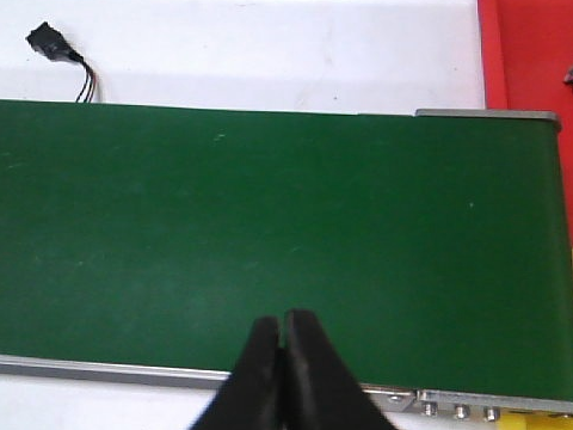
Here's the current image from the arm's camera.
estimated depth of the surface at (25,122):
347 mm
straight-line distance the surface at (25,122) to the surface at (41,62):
117 mm
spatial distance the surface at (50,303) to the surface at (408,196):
194 mm
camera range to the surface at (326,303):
290 mm
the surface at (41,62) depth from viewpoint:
443 mm
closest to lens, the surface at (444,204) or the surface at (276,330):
the surface at (276,330)
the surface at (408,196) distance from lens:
310 mm
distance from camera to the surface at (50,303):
301 mm
